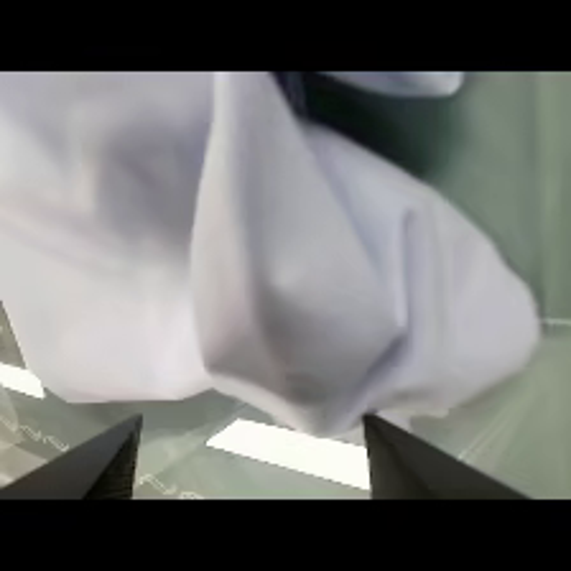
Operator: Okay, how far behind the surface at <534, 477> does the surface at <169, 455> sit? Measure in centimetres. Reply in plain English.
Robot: Around 14.4 cm deeper.
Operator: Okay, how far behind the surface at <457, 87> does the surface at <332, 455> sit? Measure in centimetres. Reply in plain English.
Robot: Around 7.6 cm deeper.
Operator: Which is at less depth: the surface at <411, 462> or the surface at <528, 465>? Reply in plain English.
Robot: The surface at <411, 462>, it seems.
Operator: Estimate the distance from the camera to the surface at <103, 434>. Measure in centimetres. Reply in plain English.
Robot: 17.4 cm, roughly.
